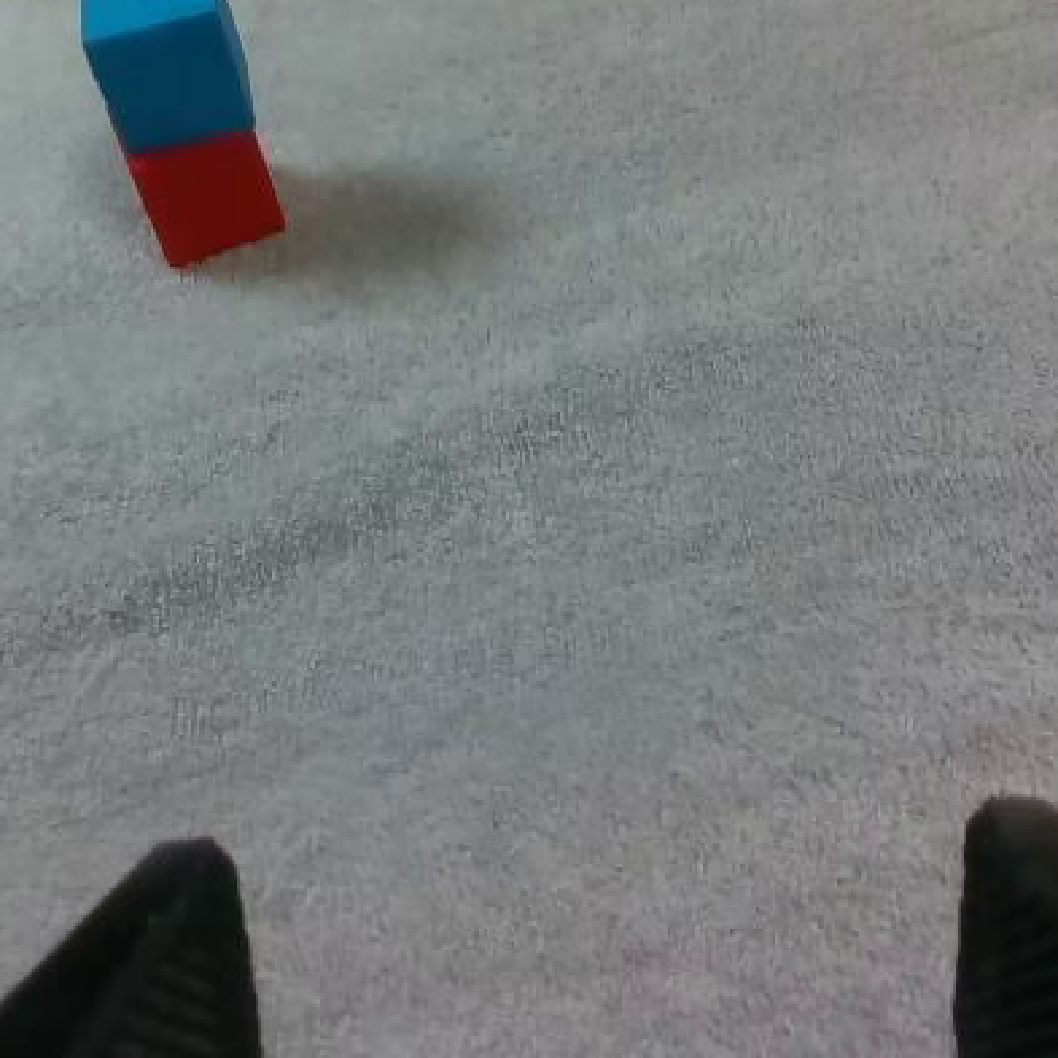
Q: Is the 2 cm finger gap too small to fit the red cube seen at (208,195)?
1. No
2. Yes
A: 2
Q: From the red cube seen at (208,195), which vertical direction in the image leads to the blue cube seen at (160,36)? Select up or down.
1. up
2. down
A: 1
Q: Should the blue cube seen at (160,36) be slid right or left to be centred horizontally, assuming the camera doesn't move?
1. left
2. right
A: 2
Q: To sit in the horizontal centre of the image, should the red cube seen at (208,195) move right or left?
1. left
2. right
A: 2
